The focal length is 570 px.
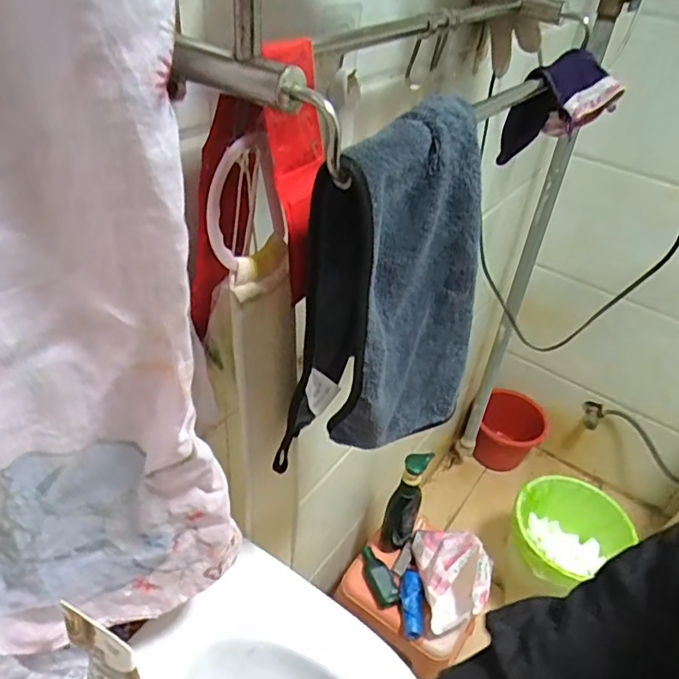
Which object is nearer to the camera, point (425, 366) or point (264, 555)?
point (425, 366)

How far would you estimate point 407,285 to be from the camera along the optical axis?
16.70 inches

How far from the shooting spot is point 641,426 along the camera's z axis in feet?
5.077

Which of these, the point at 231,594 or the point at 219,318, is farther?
the point at 231,594

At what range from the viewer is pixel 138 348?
1.025 ft

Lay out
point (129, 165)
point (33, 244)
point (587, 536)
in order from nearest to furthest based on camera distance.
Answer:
point (129, 165)
point (33, 244)
point (587, 536)

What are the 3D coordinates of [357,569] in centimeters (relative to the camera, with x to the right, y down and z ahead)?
(3.5, 45.6, 113.5)

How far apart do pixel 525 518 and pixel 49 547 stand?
1.050 m

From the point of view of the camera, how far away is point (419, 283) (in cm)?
43.8

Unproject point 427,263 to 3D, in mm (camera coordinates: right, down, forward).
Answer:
(66, -57, 429)

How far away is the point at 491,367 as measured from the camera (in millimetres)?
1414

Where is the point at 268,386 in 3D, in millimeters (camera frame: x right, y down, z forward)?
(-61, 40, 494)

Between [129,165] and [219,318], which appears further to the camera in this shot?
[219,318]

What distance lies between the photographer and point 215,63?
12.88 inches

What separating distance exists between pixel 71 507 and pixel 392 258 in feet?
0.887

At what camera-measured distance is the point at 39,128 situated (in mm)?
262

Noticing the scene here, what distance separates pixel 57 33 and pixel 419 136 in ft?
0.717

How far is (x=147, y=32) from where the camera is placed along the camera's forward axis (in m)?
0.231

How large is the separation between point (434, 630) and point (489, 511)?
0.637 metres

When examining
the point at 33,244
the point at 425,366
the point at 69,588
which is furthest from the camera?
the point at 425,366

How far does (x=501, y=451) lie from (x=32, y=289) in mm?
1457

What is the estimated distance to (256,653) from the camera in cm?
55.0

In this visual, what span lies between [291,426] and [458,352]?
16.2cm
